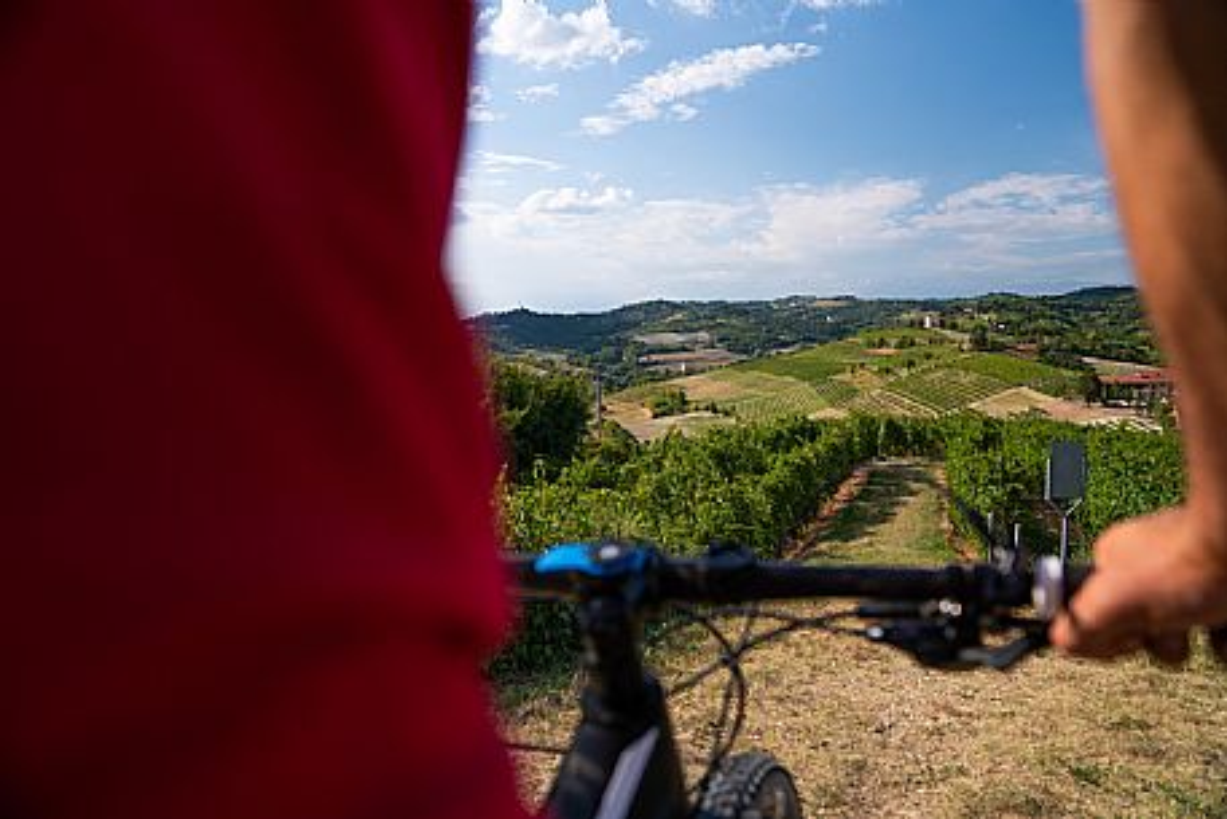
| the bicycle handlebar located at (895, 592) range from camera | 1.25 meters. |
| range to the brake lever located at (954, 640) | 1.24 meters. |
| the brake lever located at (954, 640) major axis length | 0.14 meters. |
